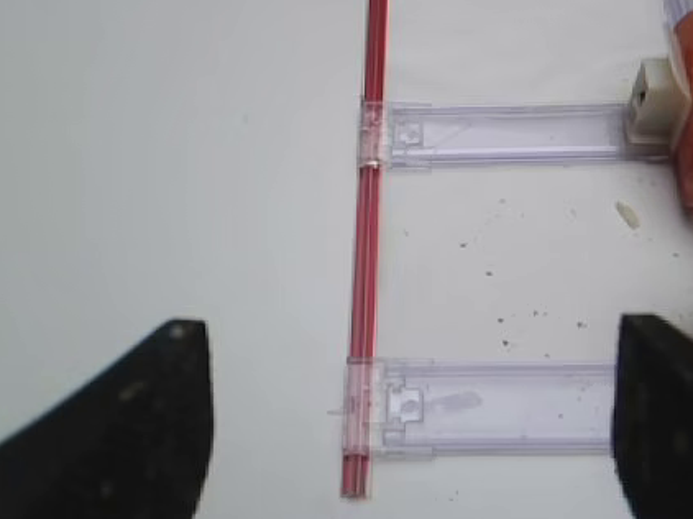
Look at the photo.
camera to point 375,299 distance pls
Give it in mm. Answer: approx. 361 millimeters
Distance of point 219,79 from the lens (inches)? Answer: approx. 17.1 inches
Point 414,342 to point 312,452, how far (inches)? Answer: approx. 2.4 inches
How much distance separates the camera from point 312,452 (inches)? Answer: approx. 13.1 inches
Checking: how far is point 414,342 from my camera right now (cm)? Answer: approx. 34.9 centimeters
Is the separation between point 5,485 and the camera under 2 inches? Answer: nope
